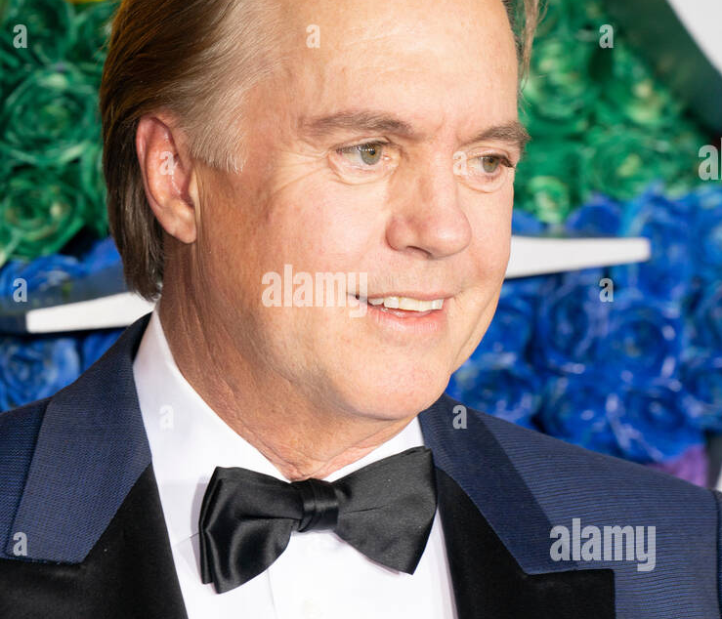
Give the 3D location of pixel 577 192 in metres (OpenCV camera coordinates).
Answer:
(0.43, -0.23, 2.81)

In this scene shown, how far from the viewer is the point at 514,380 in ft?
9.05

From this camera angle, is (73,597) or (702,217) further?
(702,217)

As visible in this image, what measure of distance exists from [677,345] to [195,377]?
145cm

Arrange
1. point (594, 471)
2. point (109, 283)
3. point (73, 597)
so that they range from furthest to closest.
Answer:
point (109, 283), point (594, 471), point (73, 597)

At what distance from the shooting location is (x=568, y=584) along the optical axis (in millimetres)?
1599

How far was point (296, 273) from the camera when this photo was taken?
1.49 meters

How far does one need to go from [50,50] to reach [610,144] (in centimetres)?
110

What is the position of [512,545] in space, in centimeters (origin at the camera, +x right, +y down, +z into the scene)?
(17, 27, 161)

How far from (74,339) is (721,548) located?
52.6 inches

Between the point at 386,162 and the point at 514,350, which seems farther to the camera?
the point at 514,350

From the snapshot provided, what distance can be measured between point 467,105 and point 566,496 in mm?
520

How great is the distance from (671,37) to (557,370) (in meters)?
0.68

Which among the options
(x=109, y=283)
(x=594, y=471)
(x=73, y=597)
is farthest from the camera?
(x=109, y=283)

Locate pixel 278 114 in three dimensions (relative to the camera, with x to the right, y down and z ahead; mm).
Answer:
(-89, -211, 1514)

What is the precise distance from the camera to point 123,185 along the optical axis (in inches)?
68.9

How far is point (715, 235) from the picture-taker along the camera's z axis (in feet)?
9.26

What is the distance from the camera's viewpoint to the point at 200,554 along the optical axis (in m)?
1.50

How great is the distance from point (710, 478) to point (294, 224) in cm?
159

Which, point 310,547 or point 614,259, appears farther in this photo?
point 614,259

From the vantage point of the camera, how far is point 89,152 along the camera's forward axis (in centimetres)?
255

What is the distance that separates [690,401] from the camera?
9.15ft

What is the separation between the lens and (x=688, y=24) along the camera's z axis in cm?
269
